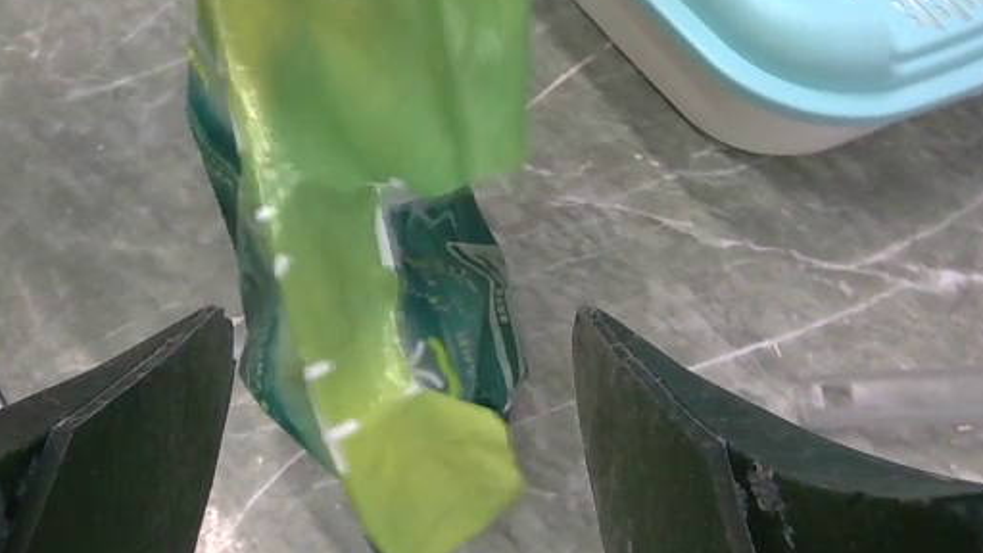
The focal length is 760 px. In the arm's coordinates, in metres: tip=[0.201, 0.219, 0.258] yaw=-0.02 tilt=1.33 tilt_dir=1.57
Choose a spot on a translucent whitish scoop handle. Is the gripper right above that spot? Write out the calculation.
Translucent whitish scoop handle: at (922, 392)
Where the gripper would land: (454, 486)
Gap right in the picture ≈ 0.234 m
Gap up in the picture ≈ 0.043 m
Picture right, in the arm's axes = (cos(yaw), sin(yaw)) = (cos(-0.02), sin(-0.02)) = (1.000, -0.020)
Picture up, in the arm's axes = (-sin(yaw), cos(yaw)) = (0.020, 1.000)
Move = gap right × picture right + gap up × picture up = 0.234 × (1.000, -0.020) + 0.043 × (0.020, 1.000) = (0.235, 0.038) m
Target = tip + move = (0.201, 0.219) + (0.235, 0.038) = (0.436, 0.257) m
Distance to move = √(0.235² + 0.038²) = 0.238 m
Lined up (within 0.02 m)? 0.238 ≥ 0.02, so no
